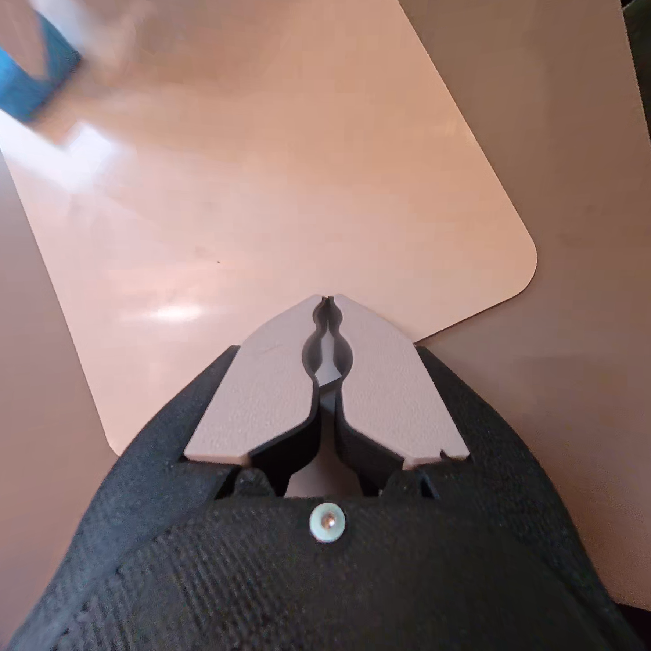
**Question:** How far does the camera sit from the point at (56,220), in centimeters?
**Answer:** 16.1 centimetres

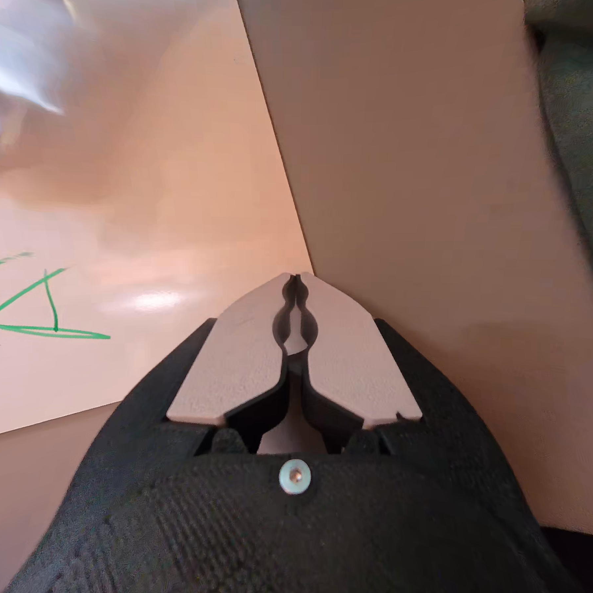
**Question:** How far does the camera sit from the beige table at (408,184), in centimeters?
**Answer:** 15.3 centimetres

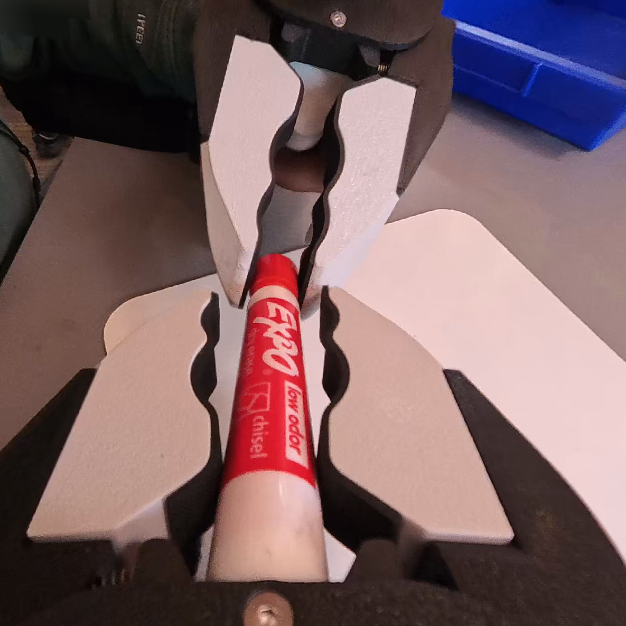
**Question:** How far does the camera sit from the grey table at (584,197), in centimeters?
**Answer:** 30.4 centimetres

